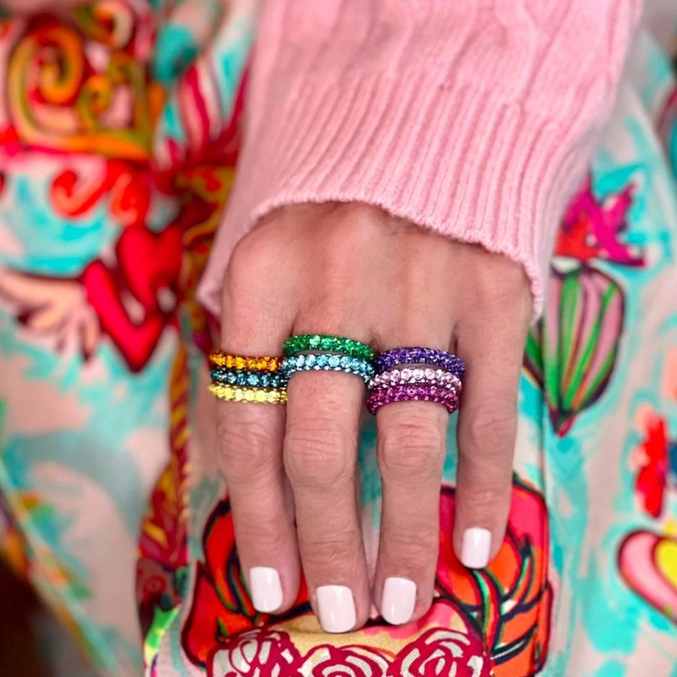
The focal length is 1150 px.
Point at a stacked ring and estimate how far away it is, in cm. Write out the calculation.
Pixel: (416, 378)
Edge pixels: (369, 381), (464, 374)
Apparent size = √((464 − 369)² + (381 − 374)²) = 95 px
Real size ≈ 2.4 cm
Depth = focal length × real size / apparent size = 1150 × 2.4 / 95 = 29.1 cm
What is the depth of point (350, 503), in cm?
28.8
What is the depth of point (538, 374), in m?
0.32
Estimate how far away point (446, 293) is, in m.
0.30
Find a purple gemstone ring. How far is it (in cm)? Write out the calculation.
Pixel: (420, 359)
Edge pixels: (376, 357), (464, 362)
Apparent size = √((464 − 376)² + (362 − 357)²) = 88 px
Real size ≈ 2.2 cm
Depth = focal length × real size / apparent size = 1150 × 2.2 / 88 = 28.8 cm
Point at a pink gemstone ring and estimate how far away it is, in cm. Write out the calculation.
Pixel: (413, 396)
Edge pixels: (367, 397), (457, 395)
Apparent size = √((457 − 367)² + (397 − 395)²) = 90 px
Real size ≈ 2.2 cm
Depth = focal length × real size / apparent size = 1150 × 2.2 / 90 = 28.1 cm
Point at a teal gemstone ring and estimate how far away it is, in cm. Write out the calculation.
Pixel: (327, 365)
Edge pixels: (282, 362), (373, 367)
Apparent size = √((373 − 282)² + (367 − 362)²) = 91 px
Real size ≈ 2.3 cm
Depth = focal length × real size / apparent size = 1150 × 2.3 / 91 = 29.1 cm
